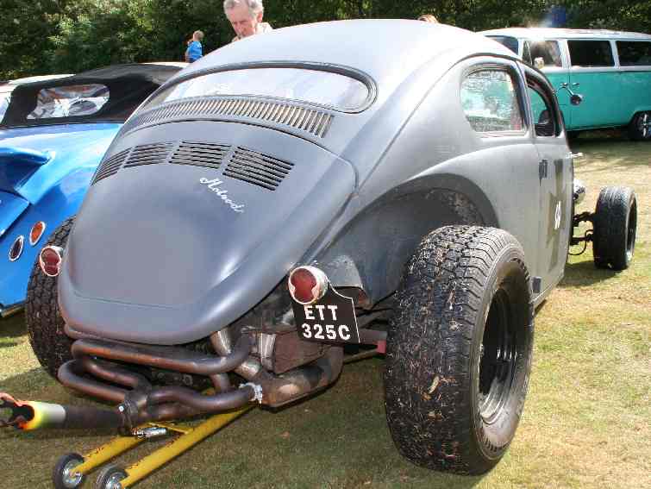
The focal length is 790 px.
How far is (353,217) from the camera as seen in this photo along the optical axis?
2637 millimetres

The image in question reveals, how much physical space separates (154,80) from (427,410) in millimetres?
4207

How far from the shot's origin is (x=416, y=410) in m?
2.53

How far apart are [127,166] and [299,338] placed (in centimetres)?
92

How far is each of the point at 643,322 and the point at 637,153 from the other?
24.6 feet

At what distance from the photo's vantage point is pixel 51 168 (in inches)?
184

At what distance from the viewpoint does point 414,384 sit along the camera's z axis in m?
2.51

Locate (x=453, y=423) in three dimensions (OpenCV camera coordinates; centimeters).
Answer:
(41, 58, 253)

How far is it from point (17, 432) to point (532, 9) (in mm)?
18159

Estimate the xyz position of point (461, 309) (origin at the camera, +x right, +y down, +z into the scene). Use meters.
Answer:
(0.44, 0.21, 2.54)

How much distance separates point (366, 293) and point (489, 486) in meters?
0.83

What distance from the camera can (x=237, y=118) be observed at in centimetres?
291

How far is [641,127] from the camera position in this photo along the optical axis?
1286 cm

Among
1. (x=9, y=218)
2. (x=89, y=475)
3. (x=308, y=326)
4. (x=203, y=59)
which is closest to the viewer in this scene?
(x=308, y=326)

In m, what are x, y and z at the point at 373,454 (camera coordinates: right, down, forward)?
(0.19, 0.83, 3.11)

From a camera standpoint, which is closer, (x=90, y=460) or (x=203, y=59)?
(x=90, y=460)

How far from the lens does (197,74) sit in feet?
11.3

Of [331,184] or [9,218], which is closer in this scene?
[331,184]

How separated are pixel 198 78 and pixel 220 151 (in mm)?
774

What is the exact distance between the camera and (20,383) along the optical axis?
403cm

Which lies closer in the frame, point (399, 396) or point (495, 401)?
point (399, 396)

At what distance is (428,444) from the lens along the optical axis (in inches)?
101

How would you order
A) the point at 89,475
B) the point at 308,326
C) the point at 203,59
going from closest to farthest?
1. the point at 308,326
2. the point at 89,475
3. the point at 203,59
